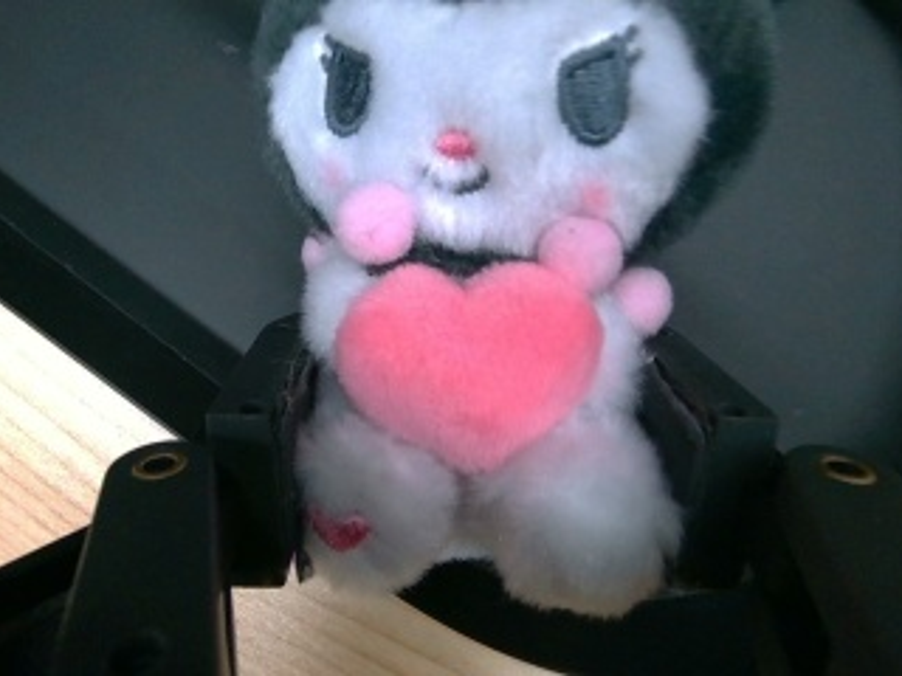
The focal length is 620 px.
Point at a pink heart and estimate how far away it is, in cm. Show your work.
Location: (466, 356)
Endpoints: (365, 293), (573, 407)
Apparent span = sqrt((573 - 365)**2 + (407 - 293)**2) = 237 px
Physical span ~ 2.4 cm
Distance from the camera = focal length * physical span / apparent span = 620 * 2.4 / 237 = 6.3 cm
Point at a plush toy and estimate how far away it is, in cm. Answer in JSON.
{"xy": [511, 133], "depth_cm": 6.1}
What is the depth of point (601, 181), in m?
0.062
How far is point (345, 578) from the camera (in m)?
0.066
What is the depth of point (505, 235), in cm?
6.4
